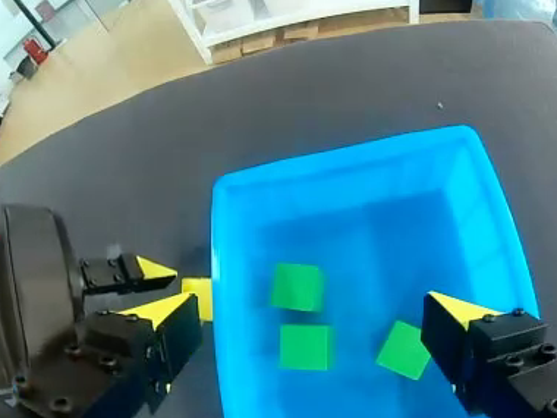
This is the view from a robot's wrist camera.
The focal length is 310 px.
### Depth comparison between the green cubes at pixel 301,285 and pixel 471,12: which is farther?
Looks like pixel 471,12.

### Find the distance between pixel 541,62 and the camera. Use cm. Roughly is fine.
Around 22 centimeters.

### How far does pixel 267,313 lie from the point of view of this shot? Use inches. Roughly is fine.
8 inches from the camera.

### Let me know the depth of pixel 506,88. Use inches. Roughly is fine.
I'd say 9 inches.

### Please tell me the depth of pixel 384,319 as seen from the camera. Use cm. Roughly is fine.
19 centimeters from the camera.

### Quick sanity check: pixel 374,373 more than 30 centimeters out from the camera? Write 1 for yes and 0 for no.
0

